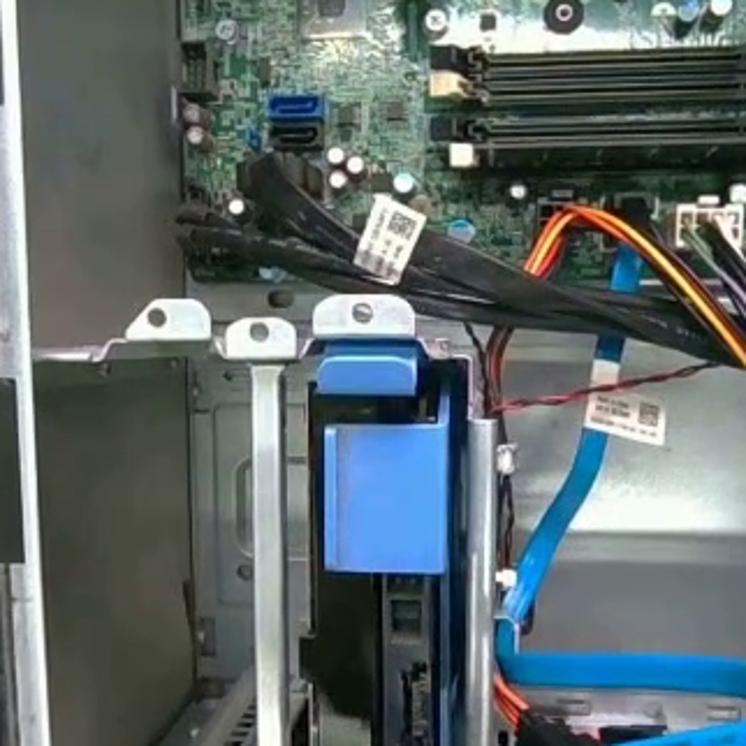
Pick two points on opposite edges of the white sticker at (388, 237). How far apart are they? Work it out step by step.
True size ≈ 1.9 cm
Opposite edges: (373, 274), (402, 205)
Size in pixels = √((402 − 373)² + (274 − 205)²) = 75 px
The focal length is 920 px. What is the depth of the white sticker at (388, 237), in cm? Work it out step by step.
Distance = focal length × true size ÷ size in pixels = 920 × 1.9 ÷ 75 = 23.3 cm
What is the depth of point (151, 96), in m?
0.27
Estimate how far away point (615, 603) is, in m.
0.32
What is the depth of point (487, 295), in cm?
23.1
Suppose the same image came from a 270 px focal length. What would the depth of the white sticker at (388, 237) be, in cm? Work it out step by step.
Distance = focal length × true size ÷ size in pixels = 270 × 1.9 ÷ 75 = 6.8 cm
